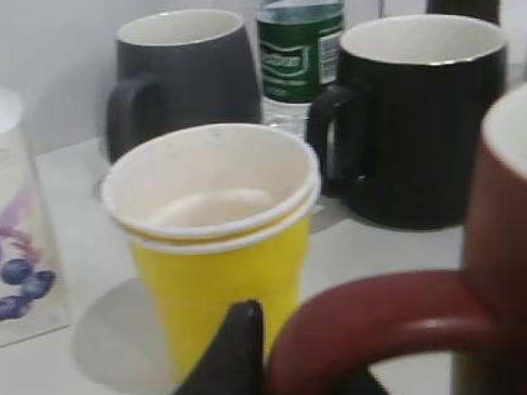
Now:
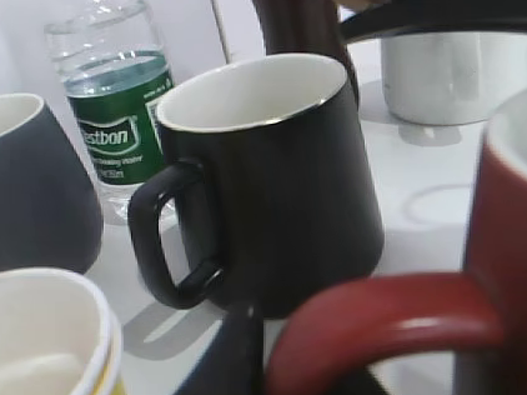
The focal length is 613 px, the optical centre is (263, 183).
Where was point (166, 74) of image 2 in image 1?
[341, 17]
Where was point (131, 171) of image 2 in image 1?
[294, 92]
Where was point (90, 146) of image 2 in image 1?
[264, 65]
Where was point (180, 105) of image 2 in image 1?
[361, 38]
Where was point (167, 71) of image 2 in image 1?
[342, 15]
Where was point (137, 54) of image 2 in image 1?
out of view
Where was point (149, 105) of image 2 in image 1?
[322, 40]
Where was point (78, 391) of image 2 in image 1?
[295, 195]
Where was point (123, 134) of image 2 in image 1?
[295, 59]
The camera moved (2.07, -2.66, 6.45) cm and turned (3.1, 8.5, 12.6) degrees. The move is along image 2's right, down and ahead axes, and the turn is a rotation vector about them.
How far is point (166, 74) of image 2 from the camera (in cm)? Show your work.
Match in image 1: (341, 17)
Lens distortion: small
With the camera's turn undone = (341, 17) rotated by (-3.1, -8.5, -12.6) degrees = (216, 50)
Parallax in x = 216 − 166 = 50 px
Pixels from centre = 216 − 263 = -47 px
Depth = (focal length × move right − pixels from centre × move ahead) ÷ parallax = (613 × 2.07 − (-47) × 6.45) ÷ 50 = (1268.91 − (-303.15)) ÷ 50 = 1572.06 ÷ 50 = 31.4 cm
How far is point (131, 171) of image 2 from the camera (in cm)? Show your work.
Match in image 1: (294, 92)
Lens distortion: small
With the camera's turn undone = (294, 92) rotated by (-3.1, -8.5, -12.6) degrees = (187, 130)
Parallax in x = 187 − 131 = 56 px
Pixels from centre = 187 − 263 = -76 px
Depth = (focal length × move right − pixels from centre × move ahead) ÷ parallax = (613 × 2.07 − (-76) × 6.45) ÷ 56 = (1268.91 − (-490.2)) ÷ 56 = 1759.11 ÷ 56 = 31.4 cm
